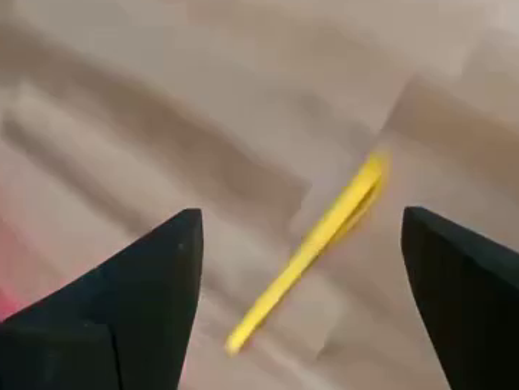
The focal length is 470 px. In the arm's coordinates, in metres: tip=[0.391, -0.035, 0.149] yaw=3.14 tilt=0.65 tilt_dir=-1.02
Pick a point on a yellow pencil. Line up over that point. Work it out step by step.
Yellow pencil: at (320, 245)
Spot straight below the gripper: (389, 230)
Offset right in the image: about -0.037 m
Offset up in the image: about -0.008 m
Image right, in the arm's axes = (cos(yaw), sin(yaw)) = (cos(3.14), sin(3.14)) = (-1.000, 0.002)
Image up, in the arm's axes = (-sin(yaw), cos(yaw)) = (-0.002, -1.000)
Move = offset right * image right + offset up * image up = -0.037 * (-1.000, 0.002) + (-0.008) * (-0.002, -1.000) = (0.037, 0.008) m
Target = tip + move = (0.391, -0.035) + (0.037, 0.008) = (0.428, -0.027) m
Distance to move = sqrt(0.037^2 + 0.008^2) = 0.038 m
Lined up before the move (within 0.02 m)? 0.038 >= 0.02, so no
